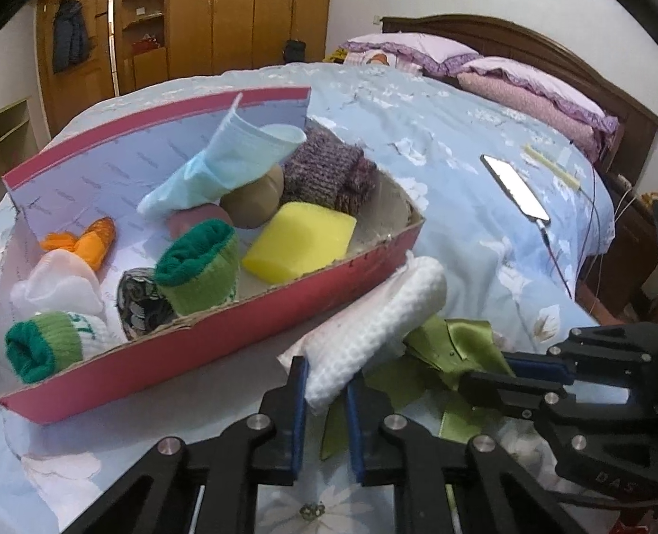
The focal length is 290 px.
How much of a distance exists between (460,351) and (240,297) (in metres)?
0.129

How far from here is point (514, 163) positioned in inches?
18.75

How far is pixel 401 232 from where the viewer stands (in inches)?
6.29

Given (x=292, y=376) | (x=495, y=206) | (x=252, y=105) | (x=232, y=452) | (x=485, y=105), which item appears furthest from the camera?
(x=485, y=105)

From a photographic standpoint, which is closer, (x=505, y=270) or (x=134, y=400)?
(x=134, y=400)

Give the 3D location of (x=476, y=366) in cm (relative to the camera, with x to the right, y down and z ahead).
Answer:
(7.7, 5.0, 13.0)

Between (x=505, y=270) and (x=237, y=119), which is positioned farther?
(x=505, y=270)

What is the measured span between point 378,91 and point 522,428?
3.051ft

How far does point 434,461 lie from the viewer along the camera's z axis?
0.057 m

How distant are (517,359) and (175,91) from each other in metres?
1.043

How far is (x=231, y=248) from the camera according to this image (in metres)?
0.141

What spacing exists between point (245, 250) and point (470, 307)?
16.2 cm

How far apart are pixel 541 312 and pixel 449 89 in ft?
3.710

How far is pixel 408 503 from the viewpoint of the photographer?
0.150 ft

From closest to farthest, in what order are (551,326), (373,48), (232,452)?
(232,452) → (551,326) → (373,48)

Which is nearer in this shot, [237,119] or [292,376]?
[292,376]

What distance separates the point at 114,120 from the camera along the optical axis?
15.3 centimetres

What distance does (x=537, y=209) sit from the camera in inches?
14.71

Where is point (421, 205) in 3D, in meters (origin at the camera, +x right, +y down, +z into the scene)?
(0.084, -0.057, 0.252)

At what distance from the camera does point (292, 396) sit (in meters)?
0.089

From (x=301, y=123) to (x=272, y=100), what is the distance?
40 mm

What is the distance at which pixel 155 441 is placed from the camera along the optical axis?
10.7cm

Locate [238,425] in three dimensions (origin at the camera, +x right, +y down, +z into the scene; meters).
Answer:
(-0.026, 0.045, 0.071)
